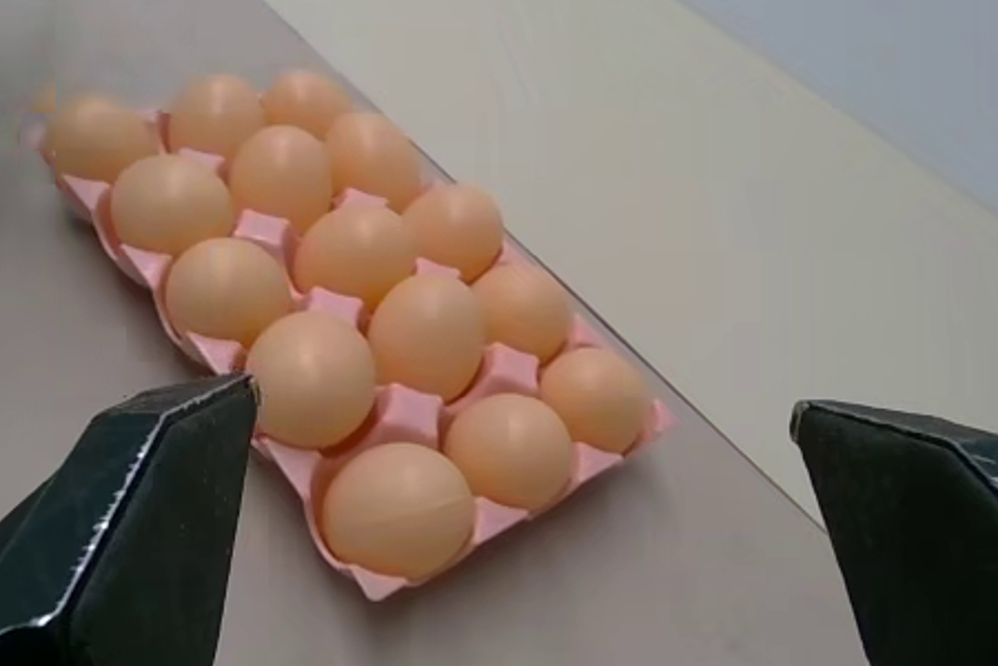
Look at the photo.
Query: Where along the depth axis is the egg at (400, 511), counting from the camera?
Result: It's roughly 9.4 inches from the lens.
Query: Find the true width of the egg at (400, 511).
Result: My estimate is 1.6 inches.
